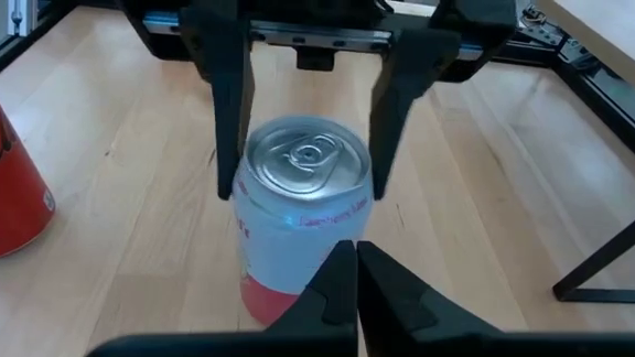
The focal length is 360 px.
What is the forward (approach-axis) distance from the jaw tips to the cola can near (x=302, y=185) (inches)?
1.6 inches.

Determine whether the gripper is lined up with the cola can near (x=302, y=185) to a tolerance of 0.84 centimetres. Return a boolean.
false

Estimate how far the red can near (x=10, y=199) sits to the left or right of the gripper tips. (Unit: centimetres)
Just about 19.3 centimetres left.

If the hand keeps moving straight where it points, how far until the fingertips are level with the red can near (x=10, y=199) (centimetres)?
Looks like 9.9 centimetres.

